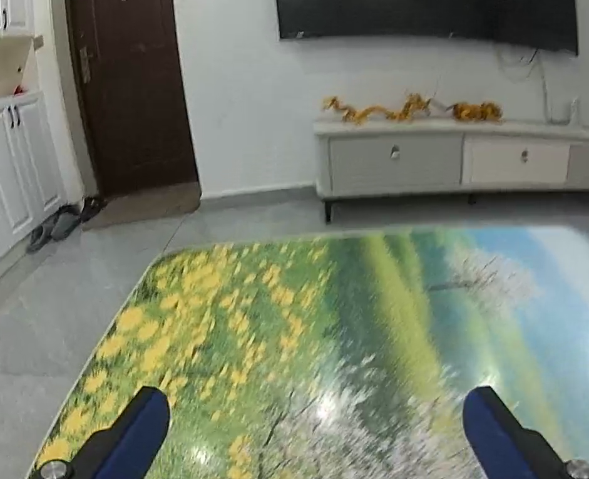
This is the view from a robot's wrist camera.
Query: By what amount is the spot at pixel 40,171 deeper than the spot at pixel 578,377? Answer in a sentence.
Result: It's 6.0 feet farther away.
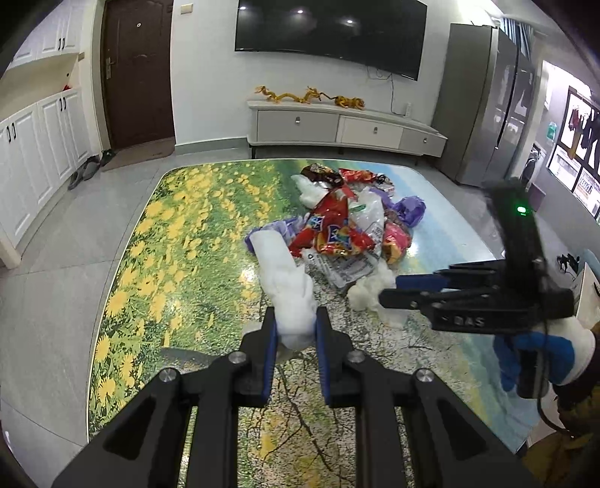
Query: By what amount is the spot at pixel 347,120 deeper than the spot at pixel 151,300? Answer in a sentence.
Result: It's 4.1 feet farther away.
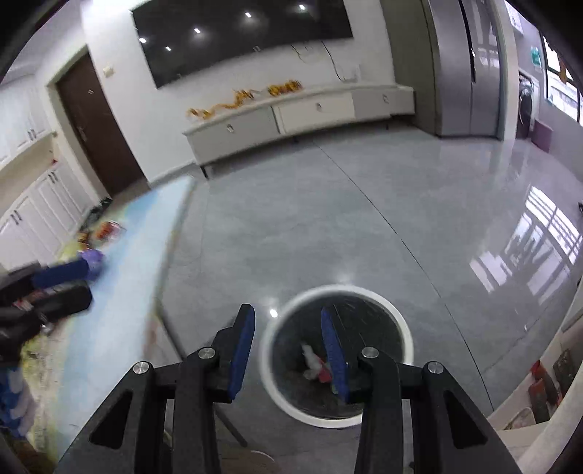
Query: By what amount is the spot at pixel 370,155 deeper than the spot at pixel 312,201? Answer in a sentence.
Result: It's 0.7 feet farther away.
